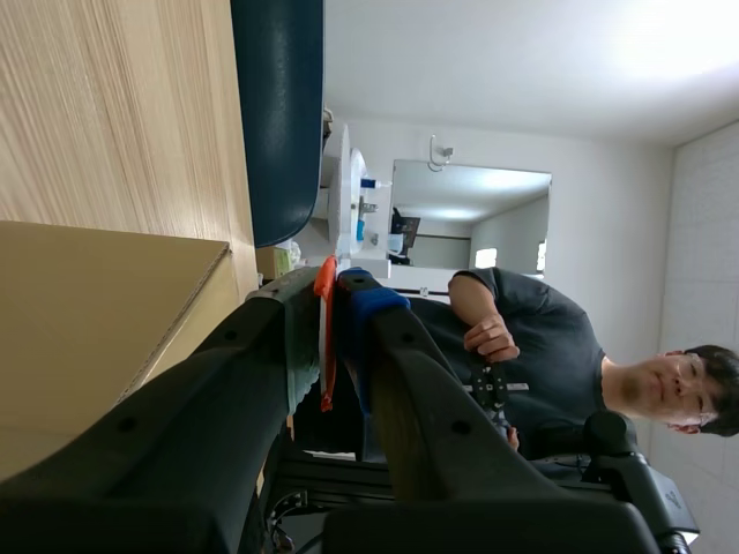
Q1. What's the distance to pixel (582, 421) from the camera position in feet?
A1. 3.3

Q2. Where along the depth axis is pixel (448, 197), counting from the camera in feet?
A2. 9.3

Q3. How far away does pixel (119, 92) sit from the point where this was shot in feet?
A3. 0.9

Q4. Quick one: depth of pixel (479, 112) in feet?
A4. 7.9

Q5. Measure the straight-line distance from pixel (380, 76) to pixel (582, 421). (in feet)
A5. 5.8

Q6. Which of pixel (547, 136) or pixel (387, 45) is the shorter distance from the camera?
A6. pixel (387, 45)

